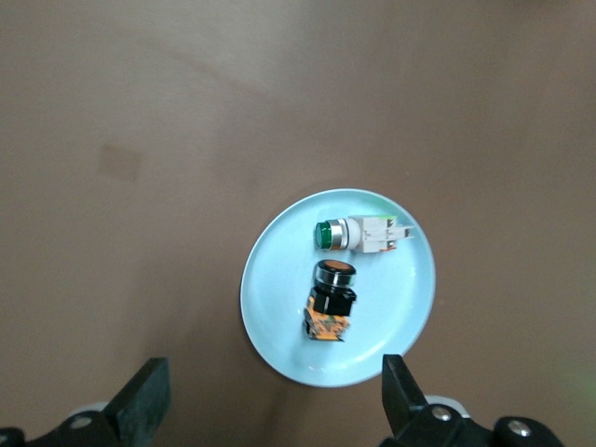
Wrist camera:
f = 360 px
(1) Please report the left/right offset of the light blue plate located at 394,288 from the gripper.
Options: 0.101 metres to the left | 0.101 metres to the right
Solution: 0.101 metres to the right
(2) What's the forward offset of the light blue plate located at 394,288 from the fingertips along the tool axis?
Options: 0.400 metres | 0.187 metres | 0.857 metres
Solution: 0.187 metres
